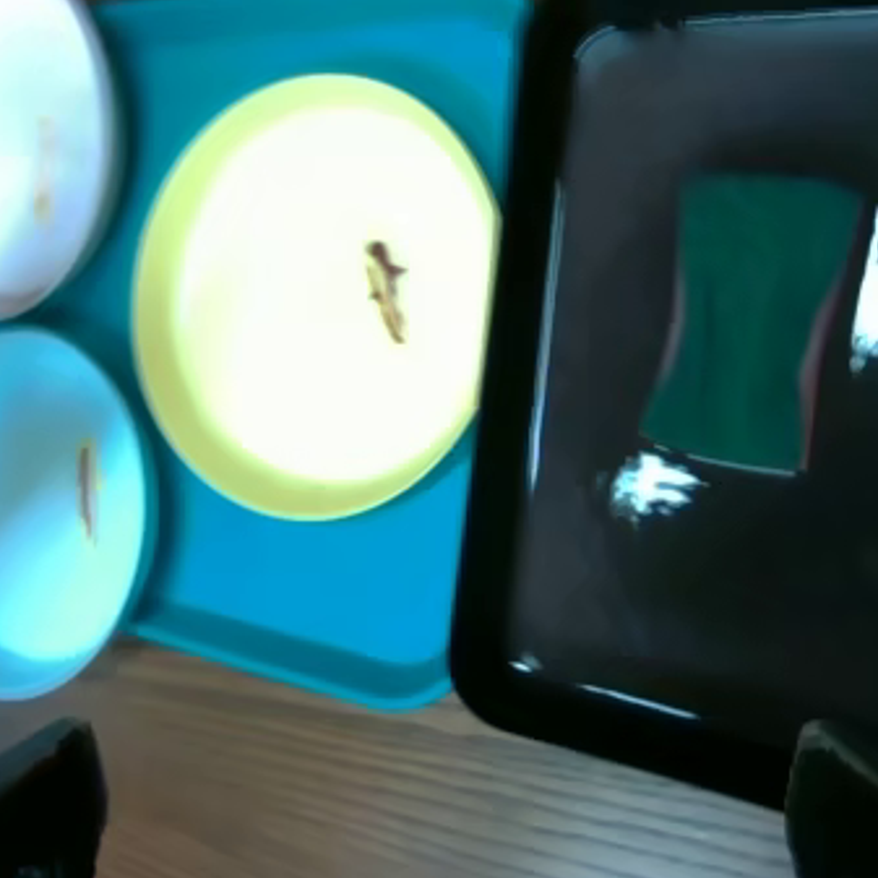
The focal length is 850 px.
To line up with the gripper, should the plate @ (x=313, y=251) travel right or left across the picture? right
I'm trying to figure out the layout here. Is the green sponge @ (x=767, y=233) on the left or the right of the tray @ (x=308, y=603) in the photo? right
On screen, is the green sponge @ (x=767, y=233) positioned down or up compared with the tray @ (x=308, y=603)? up
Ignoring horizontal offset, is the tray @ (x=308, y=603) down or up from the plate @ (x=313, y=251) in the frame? down
